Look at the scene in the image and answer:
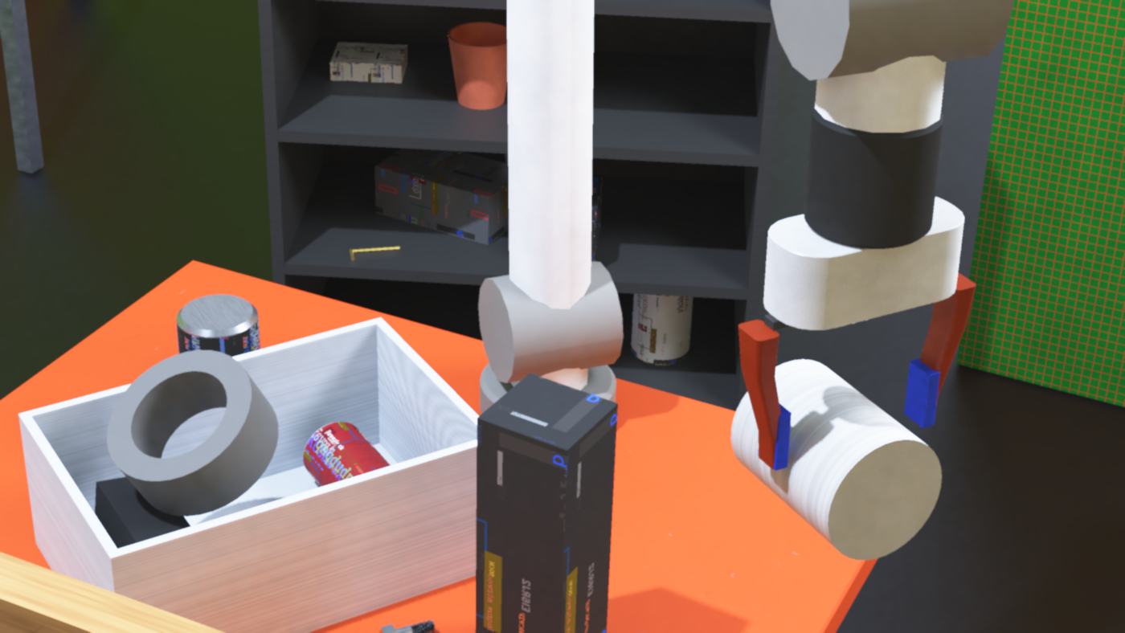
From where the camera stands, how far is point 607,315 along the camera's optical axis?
1629 mm

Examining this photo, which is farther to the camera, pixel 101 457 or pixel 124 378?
pixel 124 378

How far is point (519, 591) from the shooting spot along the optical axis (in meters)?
1.354

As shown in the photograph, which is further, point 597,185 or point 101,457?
point 597,185

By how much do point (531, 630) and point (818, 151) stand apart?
1.495ft

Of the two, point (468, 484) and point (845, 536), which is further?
point (468, 484)

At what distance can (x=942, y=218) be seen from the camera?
43.86 inches

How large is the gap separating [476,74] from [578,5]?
867 millimetres

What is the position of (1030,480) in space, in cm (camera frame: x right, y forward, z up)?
(64.9, 272.3, -22.8)

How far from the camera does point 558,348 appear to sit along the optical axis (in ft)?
5.316

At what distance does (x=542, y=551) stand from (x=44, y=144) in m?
2.455

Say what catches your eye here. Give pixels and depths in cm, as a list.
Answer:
- mug (844, 463): 111.6 cm

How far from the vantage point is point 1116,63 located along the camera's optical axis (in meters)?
2.658

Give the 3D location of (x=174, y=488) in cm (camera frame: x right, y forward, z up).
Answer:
(-27.6, 139.6, -12.3)

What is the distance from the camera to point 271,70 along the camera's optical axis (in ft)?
7.517

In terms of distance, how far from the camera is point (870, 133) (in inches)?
41.19

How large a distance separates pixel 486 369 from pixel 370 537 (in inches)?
11.77

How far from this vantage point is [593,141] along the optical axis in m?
2.327
